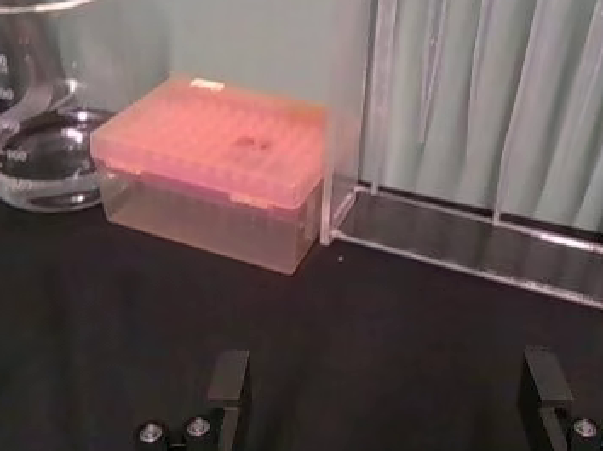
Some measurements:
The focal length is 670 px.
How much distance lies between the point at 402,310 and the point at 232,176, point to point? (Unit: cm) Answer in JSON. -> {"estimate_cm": 10.4}
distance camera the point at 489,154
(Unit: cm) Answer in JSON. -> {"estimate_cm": 36.8}
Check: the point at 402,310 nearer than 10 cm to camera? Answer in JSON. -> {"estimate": false}
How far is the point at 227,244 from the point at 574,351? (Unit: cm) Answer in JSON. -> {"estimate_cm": 17.4}
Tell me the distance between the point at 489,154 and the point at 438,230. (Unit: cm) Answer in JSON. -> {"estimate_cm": 5.2}
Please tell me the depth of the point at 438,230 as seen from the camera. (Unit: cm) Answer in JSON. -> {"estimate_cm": 37.0}
